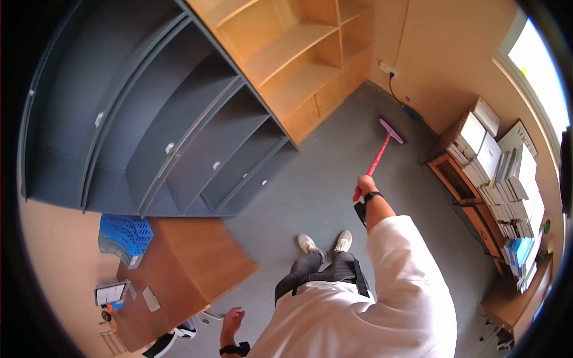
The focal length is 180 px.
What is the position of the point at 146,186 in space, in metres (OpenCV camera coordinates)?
(-0.784, 0.074, 0.721)

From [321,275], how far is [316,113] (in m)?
1.120

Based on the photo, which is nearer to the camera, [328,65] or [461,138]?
[461,138]

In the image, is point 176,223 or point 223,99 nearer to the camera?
point 223,99

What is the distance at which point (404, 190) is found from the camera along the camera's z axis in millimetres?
1196

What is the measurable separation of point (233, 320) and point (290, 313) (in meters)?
0.318

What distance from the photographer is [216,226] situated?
4.601 feet

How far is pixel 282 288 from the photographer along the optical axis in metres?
0.627

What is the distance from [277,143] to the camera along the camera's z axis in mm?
1154

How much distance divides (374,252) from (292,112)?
3.366 ft

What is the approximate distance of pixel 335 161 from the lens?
4.864 ft

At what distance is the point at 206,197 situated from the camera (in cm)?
108.4

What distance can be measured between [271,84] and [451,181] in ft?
4.811

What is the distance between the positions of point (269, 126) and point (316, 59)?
0.588 metres

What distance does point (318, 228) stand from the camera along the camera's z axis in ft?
4.649

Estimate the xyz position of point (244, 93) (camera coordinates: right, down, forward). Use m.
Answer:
(-0.246, -0.384, 0.798)

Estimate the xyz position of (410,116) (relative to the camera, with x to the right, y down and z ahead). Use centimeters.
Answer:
(105.8, -52.1, 138.4)

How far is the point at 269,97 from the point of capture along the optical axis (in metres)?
1.100

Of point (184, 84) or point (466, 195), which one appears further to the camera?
point (466, 195)

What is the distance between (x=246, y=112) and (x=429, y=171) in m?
1.450

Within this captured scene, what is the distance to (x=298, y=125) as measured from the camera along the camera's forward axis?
1327mm

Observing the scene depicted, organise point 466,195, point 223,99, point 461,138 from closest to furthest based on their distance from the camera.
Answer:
point 223,99 < point 461,138 < point 466,195

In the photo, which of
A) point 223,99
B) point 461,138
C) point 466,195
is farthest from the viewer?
point 466,195
